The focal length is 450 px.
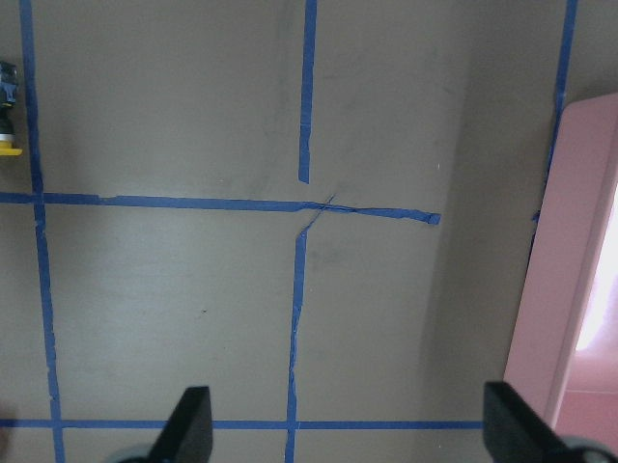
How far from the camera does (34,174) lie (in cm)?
40.4

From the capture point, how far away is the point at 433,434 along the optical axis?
491 mm

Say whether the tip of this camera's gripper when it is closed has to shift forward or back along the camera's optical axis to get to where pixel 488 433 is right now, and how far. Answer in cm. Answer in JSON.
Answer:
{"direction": "back", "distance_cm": 1.9}

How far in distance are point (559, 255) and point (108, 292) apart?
420 mm

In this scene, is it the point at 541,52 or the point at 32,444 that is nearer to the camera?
the point at 541,52

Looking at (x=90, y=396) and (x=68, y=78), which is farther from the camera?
(x=90, y=396)

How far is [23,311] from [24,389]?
0.279 feet

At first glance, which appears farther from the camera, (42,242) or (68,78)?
(42,242)

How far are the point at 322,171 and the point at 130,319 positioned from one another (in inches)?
9.32

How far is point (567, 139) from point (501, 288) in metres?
0.156

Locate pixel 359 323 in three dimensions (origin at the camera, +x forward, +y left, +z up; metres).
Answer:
(0.456, -0.050, -0.092)

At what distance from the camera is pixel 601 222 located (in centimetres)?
34.5

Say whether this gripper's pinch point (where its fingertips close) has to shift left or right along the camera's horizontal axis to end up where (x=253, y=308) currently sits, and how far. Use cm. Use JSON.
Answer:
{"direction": "left", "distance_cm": 6.9}

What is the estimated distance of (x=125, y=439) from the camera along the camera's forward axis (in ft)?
1.540

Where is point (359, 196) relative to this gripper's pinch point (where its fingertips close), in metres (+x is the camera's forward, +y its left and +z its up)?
(0.266, -0.035, 0.093)

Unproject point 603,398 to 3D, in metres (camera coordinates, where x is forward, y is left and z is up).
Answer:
(0.487, -0.321, -0.181)

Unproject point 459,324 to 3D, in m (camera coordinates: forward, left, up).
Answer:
(0.463, -0.154, -0.095)

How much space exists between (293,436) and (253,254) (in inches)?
8.15

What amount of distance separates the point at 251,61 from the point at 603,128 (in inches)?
11.64

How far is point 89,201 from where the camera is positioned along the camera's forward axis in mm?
413

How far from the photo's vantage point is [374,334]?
0.460 meters

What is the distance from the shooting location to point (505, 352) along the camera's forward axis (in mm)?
474

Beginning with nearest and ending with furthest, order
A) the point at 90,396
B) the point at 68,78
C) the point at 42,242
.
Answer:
the point at 68,78
the point at 42,242
the point at 90,396

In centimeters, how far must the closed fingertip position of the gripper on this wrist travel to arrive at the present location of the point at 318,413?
34.3

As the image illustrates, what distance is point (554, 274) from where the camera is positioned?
0.402 m

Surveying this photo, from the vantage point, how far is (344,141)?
414 mm

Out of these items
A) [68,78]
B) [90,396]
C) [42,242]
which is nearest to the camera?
[68,78]
